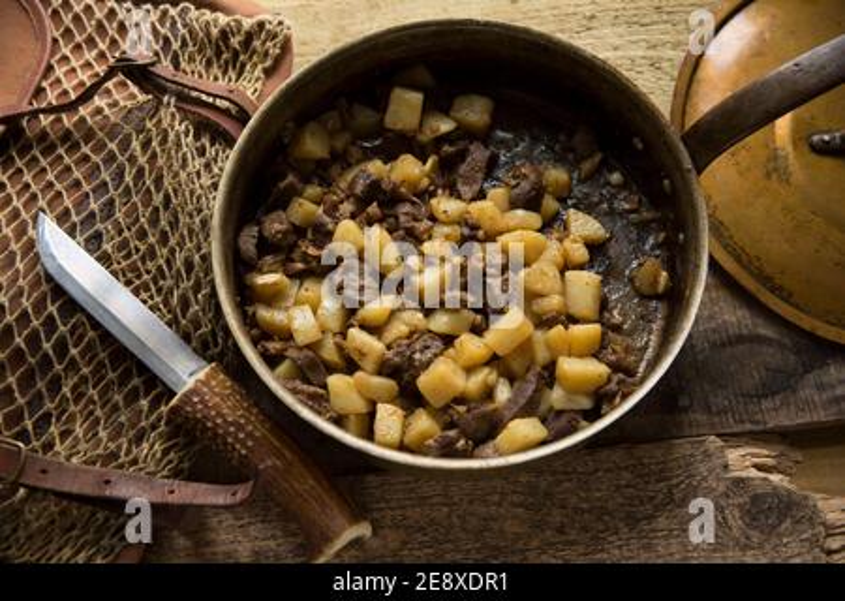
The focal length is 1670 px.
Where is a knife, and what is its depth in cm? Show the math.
Position in the image: (205, 397)
Edge pixels: (40, 231), (352, 539)
Size in pixels = √((352 - 40)² + (539 - 231)²) = 438 px
True size ≈ 22.5 cm
Distance = focal length × true size / size in pixels = 1670 × 22.5 / 438 = 85.8 cm
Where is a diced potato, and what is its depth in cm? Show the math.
Position in the image: (521, 434)
Edge pixels: (496, 446), (545, 427)
Size in pixels = √((545 - 496)² + (446 - 427)²) = 53 px
True size ≈ 2.6 cm
Distance = focal length × true size / size in pixels = 1670 × 2.6 / 53 = 81.9 cm
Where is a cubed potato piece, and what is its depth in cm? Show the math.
Position in the image: (442, 382)
Edge pixels: (427, 399), (457, 365)
Size in pixels = √((457 - 427)² + (399 - 365)²) = 45 px
True size ≈ 2.3 cm
Distance = focal length × true size / size in pixels = 1670 × 2.3 / 45 = 85.4 cm
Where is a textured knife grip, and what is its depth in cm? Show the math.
Position in the image: (271, 461)
Edge pixels: (192, 382), (350, 541)
Size in pixels = √((350 - 192)² + (541 - 382)²) = 224 px
True size ≈ 11.6 cm
Distance = focal length × true size / size in pixels = 1670 × 11.6 / 224 = 86.5 cm
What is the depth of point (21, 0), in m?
0.90
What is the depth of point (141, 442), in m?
0.88
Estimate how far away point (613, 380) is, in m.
0.86
